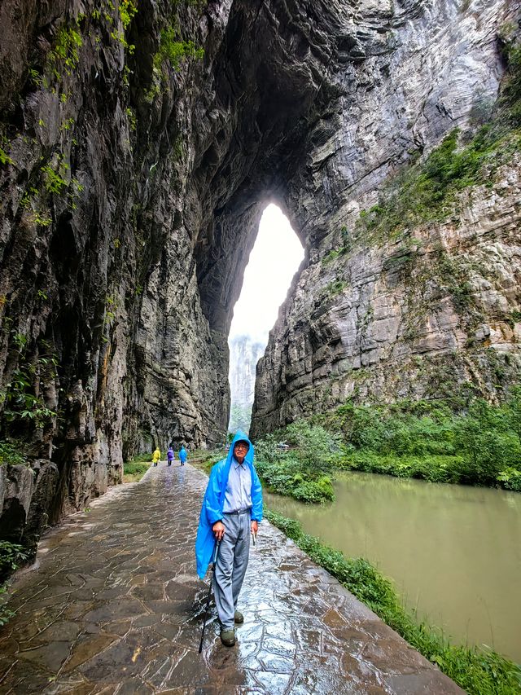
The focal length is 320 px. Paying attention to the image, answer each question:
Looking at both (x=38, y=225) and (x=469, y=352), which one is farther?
(x=469, y=352)

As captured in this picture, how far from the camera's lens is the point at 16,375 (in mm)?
3545

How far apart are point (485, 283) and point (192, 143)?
15.9m

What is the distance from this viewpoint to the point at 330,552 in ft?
14.1

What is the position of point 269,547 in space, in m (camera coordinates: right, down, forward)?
(0.13, 2.85, 4.55)

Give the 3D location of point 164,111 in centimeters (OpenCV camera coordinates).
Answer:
(-312, -769, 1038)

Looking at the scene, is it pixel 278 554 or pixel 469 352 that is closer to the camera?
pixel 278 554

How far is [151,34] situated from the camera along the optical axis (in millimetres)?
8328

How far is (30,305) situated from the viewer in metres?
3.78

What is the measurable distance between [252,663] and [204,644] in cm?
40

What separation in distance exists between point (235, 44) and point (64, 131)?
20.1 meters

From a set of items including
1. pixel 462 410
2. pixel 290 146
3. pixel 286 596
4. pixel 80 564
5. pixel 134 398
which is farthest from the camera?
pixel 290 146

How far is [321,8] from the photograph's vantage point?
2341 cm

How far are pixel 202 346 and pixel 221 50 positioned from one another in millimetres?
21926

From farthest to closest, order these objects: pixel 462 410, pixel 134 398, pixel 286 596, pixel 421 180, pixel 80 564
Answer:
pixel 421 180, pixel 134 398, pixel 462 410, pixel 80 564, pixel 286 596

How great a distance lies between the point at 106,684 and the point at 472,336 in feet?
55.6

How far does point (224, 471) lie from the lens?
2.68 meters

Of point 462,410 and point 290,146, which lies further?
point 290,146

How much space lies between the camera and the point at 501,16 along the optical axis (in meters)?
20.5

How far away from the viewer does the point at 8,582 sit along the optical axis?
3109 millimetres

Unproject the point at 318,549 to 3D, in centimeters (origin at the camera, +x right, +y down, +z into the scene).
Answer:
(81, 282, 445)

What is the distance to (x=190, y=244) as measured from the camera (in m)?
22.8

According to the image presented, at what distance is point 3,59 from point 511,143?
897 inches
